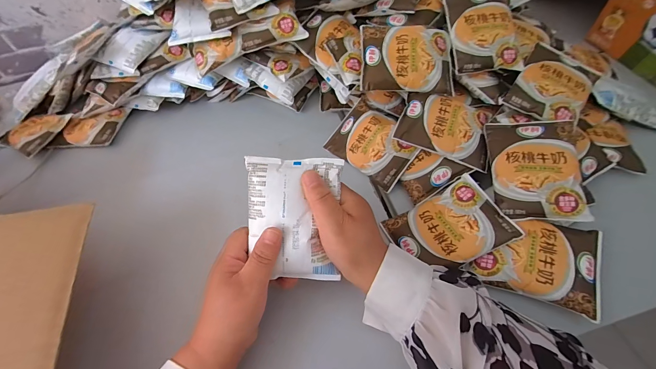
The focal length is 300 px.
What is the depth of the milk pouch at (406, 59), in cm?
41.3
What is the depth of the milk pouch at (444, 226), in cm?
36.9
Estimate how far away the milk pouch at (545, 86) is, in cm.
41.1
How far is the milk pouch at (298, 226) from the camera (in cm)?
30.6
